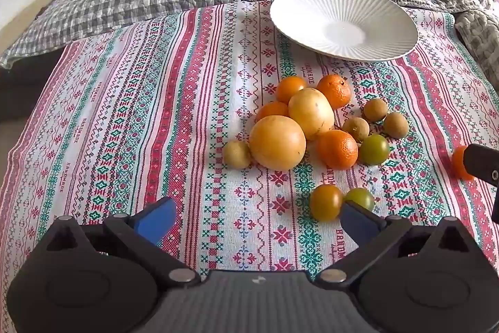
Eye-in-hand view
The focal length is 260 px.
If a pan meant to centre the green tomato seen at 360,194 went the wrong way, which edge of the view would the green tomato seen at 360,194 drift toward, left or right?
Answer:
Right
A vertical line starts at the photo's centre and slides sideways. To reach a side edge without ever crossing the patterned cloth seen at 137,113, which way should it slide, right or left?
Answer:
Right
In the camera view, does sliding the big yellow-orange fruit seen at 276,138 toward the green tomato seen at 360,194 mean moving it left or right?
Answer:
Right
